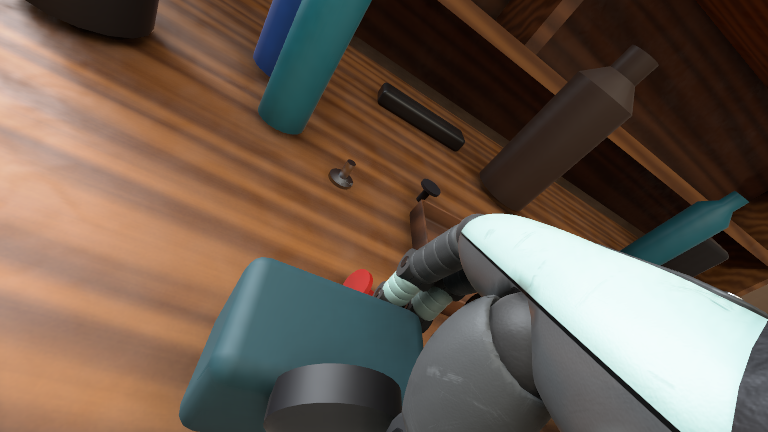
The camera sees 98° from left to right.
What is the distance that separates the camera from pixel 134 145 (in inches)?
9.65

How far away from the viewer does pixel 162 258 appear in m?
0.203

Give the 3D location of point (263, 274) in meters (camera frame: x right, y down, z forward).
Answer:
(-0.046, 0.022, 0.129)

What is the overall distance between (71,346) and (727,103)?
135.2 cm

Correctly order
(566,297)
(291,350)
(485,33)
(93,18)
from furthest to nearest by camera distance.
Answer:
(485,33) → (93,18) → (291,350) → (566,297)

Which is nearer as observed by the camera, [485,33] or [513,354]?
[513,354]

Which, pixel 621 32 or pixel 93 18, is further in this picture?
pixel 621 32

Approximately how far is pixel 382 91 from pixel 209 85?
0.292m

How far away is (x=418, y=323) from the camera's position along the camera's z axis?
0.518ft

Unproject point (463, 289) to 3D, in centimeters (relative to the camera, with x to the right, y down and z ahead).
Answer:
(3.8, 3.5, 15.9)

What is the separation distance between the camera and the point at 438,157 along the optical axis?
0.571 m

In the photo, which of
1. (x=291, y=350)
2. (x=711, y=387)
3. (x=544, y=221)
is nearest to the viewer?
(x=711, y=387)

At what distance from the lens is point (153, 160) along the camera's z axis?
246 mm

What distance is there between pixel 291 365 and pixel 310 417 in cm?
2.1

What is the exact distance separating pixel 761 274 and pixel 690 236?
641 millimetres

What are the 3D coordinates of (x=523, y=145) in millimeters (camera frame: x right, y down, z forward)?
(219, -111, 529)

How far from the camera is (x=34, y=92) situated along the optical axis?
229mm

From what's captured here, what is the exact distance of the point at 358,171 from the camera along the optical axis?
1.298 ft

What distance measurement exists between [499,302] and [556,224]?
697mm

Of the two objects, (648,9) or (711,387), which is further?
(648,9)

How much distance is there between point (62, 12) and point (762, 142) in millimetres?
1535

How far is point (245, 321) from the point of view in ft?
0.372

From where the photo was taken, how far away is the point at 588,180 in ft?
3.498
